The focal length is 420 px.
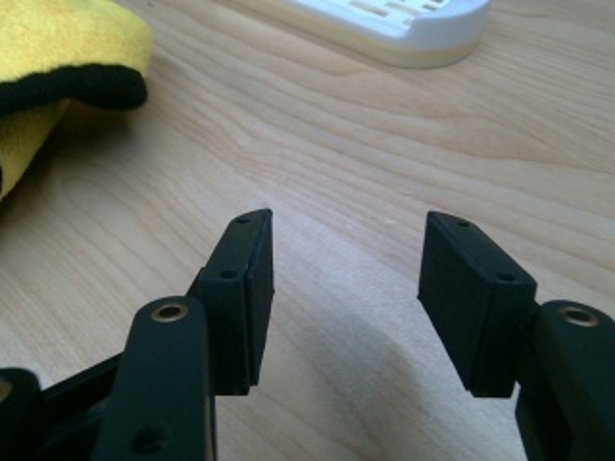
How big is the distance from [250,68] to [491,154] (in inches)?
4.66

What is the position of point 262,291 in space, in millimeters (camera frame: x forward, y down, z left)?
(87, 13, 9)

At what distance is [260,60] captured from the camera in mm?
206

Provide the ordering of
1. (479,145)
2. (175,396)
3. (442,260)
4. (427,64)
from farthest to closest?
(427,64), (479,145), (442,260), (175,396)

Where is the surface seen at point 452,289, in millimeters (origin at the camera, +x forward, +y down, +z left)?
(85, 12, -30)

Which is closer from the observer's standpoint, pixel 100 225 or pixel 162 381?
pixel 162 381

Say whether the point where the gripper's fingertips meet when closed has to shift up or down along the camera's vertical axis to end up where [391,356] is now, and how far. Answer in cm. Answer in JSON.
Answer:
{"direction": "down", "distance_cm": 3.0}

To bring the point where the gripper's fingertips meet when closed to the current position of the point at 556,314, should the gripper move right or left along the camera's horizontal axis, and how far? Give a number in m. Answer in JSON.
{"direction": "right", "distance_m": 0.029}

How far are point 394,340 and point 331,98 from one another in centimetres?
11.3

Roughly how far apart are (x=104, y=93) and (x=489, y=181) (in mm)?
139

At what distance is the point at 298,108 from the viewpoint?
0.18 metres

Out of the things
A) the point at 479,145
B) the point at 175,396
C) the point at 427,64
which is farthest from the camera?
the point at 427,64

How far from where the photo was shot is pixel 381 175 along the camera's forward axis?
0.16 meters

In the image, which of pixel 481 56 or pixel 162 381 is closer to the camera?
pixel 162 381

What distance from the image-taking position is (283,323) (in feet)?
0.42

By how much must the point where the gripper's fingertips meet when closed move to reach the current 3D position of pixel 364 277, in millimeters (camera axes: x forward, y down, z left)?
(24, 9, -8)

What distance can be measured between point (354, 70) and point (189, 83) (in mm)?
79

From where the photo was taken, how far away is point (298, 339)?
4.94 inches

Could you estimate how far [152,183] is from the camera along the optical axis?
0.16 metres

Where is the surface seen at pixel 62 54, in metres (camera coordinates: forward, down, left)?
(0.130, -0.055, 0.076)

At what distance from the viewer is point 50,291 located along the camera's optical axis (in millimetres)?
139

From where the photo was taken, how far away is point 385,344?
0.12 meters

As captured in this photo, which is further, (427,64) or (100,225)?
(427,64)

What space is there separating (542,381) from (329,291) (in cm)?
7.7

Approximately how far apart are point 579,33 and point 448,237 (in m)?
0.19

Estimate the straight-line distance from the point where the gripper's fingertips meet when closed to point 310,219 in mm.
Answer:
40

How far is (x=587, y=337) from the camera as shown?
0.06 metres
